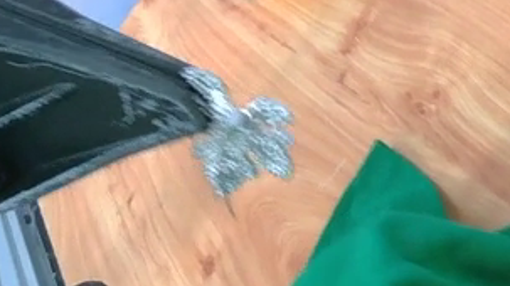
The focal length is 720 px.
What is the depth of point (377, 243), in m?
0.22
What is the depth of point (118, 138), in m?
0.20
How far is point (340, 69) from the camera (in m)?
0.44
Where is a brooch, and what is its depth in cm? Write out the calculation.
Pixel: (241, 138)
Endpoints: (205, 132), (292, 120)
Apparent size = √((292 − 205)² + (132 − 120)²) = 88 px
Physical size ≈ 2.4 cm
Distance from the camera = focal length × physical size ÷ apparent size = 720 × 2.4 ÷ 88 = 19.6 cm
